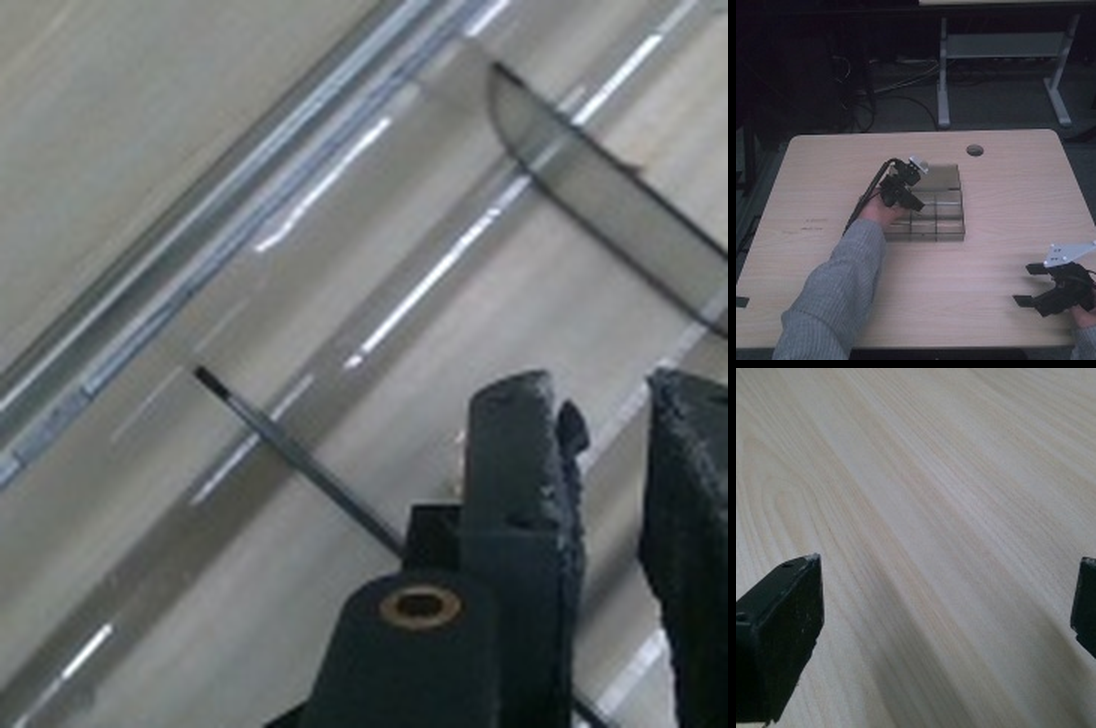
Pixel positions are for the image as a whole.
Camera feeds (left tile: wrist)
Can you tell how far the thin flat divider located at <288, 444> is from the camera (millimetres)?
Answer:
about 153 mm
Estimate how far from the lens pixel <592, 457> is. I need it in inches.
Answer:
about 5.9 in
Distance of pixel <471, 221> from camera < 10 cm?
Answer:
no
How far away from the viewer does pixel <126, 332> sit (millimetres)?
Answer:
about 113 mm
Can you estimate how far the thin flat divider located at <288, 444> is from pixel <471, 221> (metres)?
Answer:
about 0.046 m
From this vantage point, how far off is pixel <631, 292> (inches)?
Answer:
about 6.0 in
